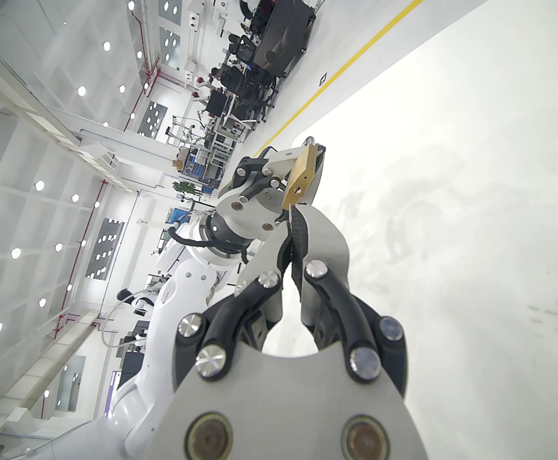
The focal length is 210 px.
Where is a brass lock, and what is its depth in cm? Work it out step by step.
Position in the image: (301, 176)
Edges: (289, 208), (313, 144)
Span in the image = sqrt((313 - 289)**2 + (208 - 144)**2) = 68 px
Real span ~ 5.5 cm
Depth = focal length * real span / span in the image = 210 * 5.5 / 68 = 17.0 cm
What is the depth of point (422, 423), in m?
0.193
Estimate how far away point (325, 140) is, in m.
0.510
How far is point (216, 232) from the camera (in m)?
0.238
